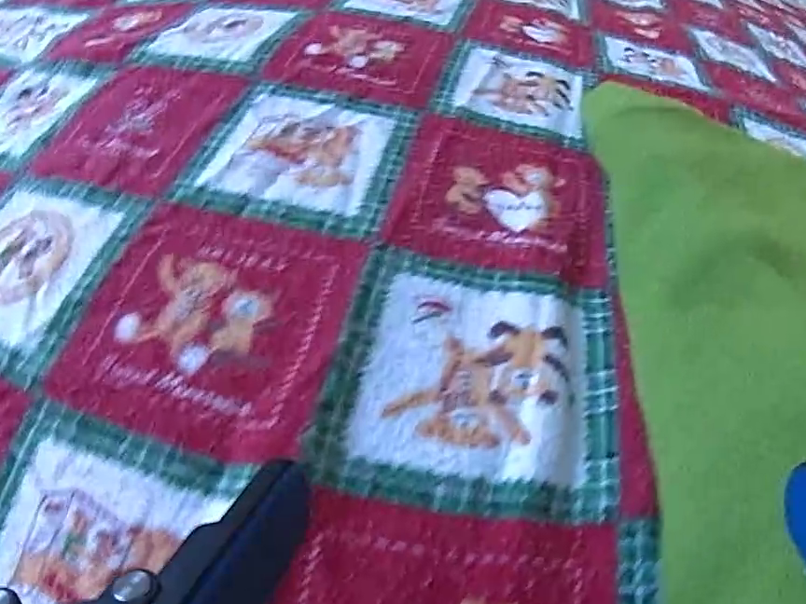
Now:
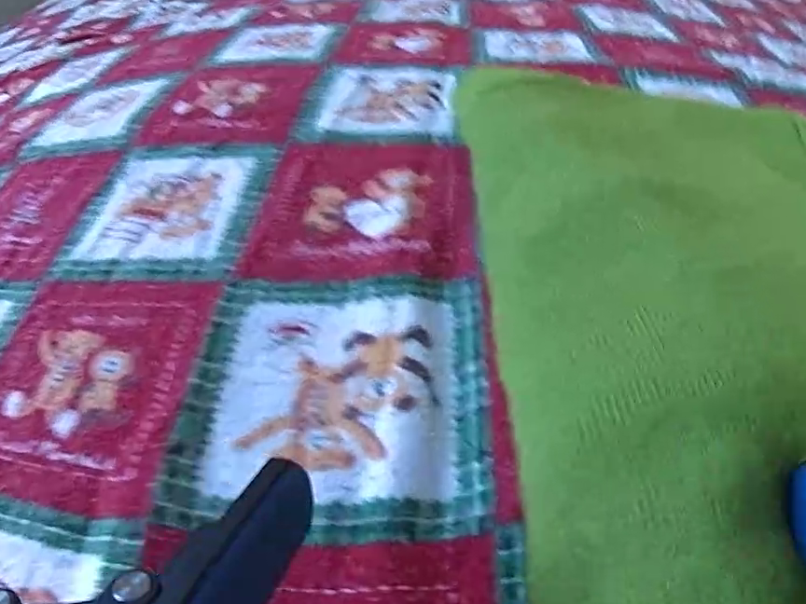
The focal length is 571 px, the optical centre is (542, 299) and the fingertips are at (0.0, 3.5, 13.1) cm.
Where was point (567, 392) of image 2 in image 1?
[688, 416]
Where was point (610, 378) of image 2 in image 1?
[724, 411]
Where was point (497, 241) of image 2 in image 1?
[634, 263]
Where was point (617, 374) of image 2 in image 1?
[729, 408]
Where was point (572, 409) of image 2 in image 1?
[692, 432]
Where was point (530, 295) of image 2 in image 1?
[661, 320]
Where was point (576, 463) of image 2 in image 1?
[694, 478]
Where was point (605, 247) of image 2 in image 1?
[723, 286]
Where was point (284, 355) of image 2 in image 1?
[430, 330]
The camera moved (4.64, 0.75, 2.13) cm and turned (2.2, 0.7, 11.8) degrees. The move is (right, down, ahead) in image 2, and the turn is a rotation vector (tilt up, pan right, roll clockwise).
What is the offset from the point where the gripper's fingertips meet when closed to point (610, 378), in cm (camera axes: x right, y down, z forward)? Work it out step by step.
Match in image 1: (724, 411)
Lens distortion: too large to triangulate
Depth ≈ 13.1 cm
Right of the camera = (x - centre x) · depth / focal length = (610 - 542) · 13.1 / 571 = 1.6 cm
Down from the camera = (y - centre y) · depth / focal length = (378 - 299) · 13.1 / 571 = 1.8 cm
Offset = (right, down, depth) - fingertips = (1.6, 1.8, 13.1) - (0.0, 3.5, 13.1) = (1.6, -1.7, 0.0) cm
Between the fingers? maybe
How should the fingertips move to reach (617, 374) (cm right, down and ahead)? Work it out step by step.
Match in image 1: (729, 408)
Lens distortion: too large to triangulate
Depth ≈ 13.1 cm
Right of the camera = (x - centre x) · depth / focal length = (617 - 542) · 13.1 / 571 = 1.7 cm
Down from the camera = (y - centre y) · depth / focal length = (374 - 299) · 13.1 / 571 = 1.7 cm
Offset = (right, down, depth) - fingertips = (1.7, 1.7, 13.1) - (0.0, 3.5, 13.1) = (1.7, -1.8, 0.0) cm
Between the fingers? maybe
